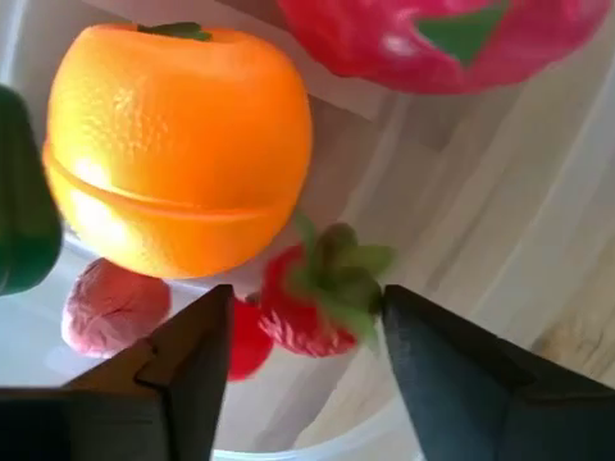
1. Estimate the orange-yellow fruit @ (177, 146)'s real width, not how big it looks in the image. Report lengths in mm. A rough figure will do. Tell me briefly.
About 50mm, judging by the image.
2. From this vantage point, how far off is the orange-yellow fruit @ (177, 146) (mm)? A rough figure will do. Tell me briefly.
69mm or so.
